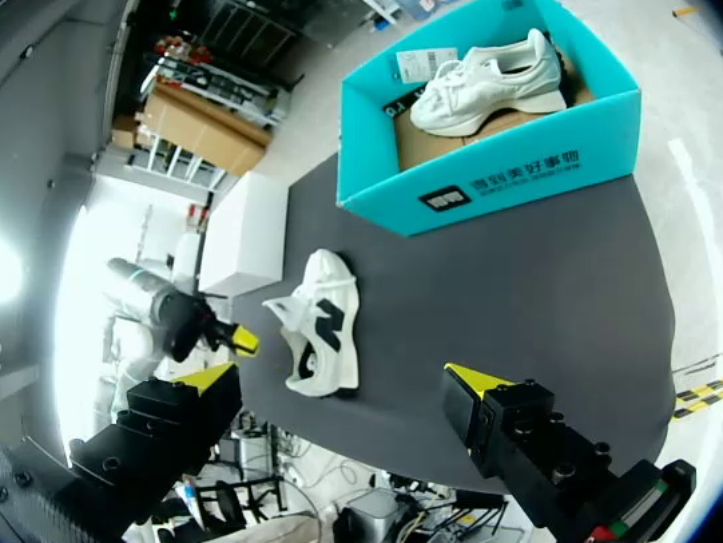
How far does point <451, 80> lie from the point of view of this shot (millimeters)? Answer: 340 mm or so.
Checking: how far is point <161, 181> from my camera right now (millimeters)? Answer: It's 3905 mm away.
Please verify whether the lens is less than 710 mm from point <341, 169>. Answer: yes
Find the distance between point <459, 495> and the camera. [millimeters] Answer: Approximately 819 mm.
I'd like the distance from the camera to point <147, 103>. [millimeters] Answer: It's roughly 2194 mm from the lens.
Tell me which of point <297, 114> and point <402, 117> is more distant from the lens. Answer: Point <297, 114> is the farther one.
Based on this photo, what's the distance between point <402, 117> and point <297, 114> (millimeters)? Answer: Best guess: 2827 mm.
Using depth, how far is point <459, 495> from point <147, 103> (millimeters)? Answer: They're about 4336 mm apart.
